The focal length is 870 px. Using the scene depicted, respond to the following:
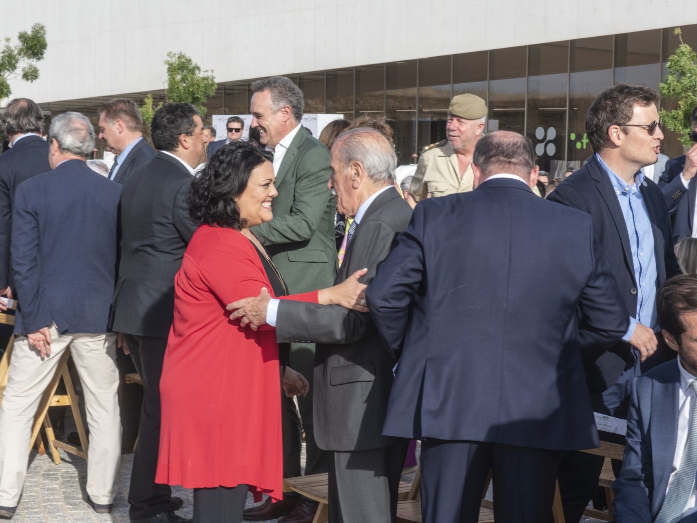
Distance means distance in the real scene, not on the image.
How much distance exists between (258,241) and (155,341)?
1.39m

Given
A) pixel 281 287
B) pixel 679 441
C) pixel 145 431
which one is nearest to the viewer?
pixel 679 441

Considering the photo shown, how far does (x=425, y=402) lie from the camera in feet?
10.6

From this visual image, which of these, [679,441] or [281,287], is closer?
[679,441]

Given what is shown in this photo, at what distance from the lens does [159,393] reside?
4.87 meters

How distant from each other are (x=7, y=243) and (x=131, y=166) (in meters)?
1.05

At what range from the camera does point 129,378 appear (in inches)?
246

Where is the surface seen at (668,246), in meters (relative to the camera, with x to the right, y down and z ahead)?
(1.63, -0.08, 4.45)

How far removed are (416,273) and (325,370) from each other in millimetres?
696

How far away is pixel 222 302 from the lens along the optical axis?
351 centimetres

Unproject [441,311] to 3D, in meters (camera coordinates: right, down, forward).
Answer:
(0.34, 0.18, 3.21)

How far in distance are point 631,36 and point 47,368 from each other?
17.9 metres

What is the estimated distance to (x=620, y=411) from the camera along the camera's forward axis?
4.42 metres

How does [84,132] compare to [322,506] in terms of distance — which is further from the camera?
[84,132]

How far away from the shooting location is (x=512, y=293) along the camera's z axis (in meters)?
3.15

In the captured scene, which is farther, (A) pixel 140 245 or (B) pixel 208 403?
(A) pixel 140 245

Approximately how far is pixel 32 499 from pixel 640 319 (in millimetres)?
3839

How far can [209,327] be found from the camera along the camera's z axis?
11.7 ft

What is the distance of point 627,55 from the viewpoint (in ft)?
66.6

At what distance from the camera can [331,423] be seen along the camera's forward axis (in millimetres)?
3627

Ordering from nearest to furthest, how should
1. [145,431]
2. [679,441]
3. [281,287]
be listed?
[679,441] < [281,287] < [145,431]

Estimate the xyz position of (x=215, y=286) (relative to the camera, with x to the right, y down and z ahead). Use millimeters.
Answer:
(-531, 100, 3496)

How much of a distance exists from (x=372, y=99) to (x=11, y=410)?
22.7 m
